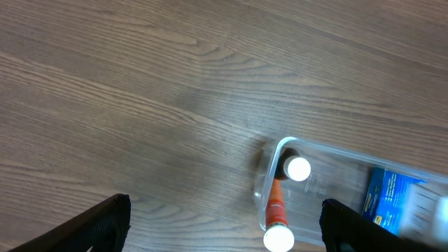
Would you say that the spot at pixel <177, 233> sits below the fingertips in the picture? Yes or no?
yes
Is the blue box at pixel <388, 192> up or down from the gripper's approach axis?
down
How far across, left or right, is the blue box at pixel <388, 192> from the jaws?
right 0.271 m
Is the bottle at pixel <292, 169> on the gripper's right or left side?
right
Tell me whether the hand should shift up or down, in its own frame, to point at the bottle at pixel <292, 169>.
down
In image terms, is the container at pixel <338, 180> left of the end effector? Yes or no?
no
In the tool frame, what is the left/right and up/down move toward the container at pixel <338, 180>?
right 0.204 m; down 0.195 m
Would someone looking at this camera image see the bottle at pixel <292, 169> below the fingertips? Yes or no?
no
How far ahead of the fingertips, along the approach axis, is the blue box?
0.218 m
